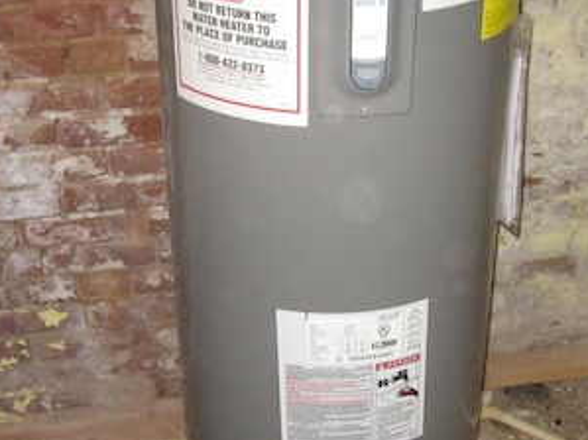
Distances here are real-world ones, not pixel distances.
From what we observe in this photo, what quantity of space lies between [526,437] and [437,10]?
4.24 ft

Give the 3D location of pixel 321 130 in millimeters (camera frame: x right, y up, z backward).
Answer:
(34, 110, -1137)

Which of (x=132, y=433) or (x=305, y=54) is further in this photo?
(x=132, y=433)

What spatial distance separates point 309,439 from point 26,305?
810 mm

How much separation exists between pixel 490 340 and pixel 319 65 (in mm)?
1329

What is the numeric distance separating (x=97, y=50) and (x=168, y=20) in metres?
0.51

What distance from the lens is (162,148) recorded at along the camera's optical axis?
1.80 metres

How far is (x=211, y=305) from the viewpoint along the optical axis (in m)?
1.34

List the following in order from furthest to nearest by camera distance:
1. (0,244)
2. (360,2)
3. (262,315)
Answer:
(0,244), (262,315), (360,2)

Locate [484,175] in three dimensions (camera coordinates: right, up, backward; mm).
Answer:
(263, 61, -1275)

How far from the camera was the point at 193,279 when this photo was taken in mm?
1357

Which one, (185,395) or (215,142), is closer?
(215,142)

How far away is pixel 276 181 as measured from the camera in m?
1.19

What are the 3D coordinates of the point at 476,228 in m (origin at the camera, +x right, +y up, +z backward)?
(0.26, -0.01, -1.31)

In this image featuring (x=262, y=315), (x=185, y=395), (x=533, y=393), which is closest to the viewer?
(x=262, y=315)

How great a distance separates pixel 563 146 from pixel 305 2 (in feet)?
3.65

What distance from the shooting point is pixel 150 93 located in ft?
5.70

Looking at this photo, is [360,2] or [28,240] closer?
[360,2]

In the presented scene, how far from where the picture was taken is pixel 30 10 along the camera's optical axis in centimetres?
163

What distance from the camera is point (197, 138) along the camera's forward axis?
123 centimetres

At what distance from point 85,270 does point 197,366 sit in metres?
0.56

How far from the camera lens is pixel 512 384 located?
2208 millimetres

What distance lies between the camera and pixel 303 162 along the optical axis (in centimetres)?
116
